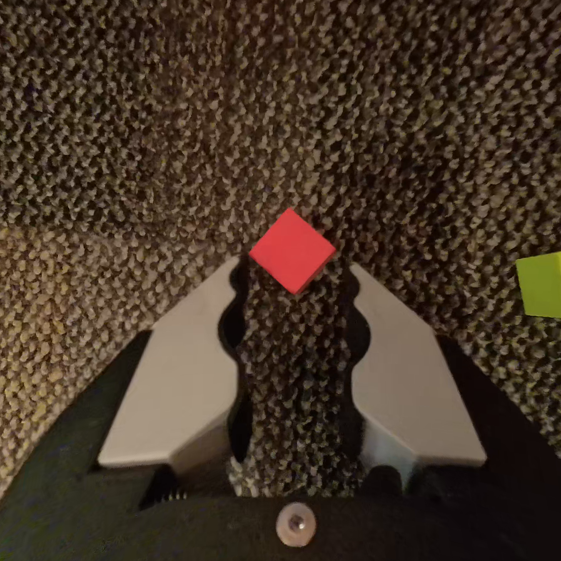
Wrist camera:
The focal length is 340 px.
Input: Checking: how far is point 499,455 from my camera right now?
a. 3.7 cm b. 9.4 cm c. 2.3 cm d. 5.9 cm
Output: d.
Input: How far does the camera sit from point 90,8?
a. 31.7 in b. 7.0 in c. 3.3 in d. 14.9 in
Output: b.
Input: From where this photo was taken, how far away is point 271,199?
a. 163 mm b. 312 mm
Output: a.
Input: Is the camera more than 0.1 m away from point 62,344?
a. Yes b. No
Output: a.
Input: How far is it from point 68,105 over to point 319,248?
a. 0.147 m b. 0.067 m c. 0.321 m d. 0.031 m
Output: a.
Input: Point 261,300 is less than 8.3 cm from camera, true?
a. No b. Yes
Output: a.
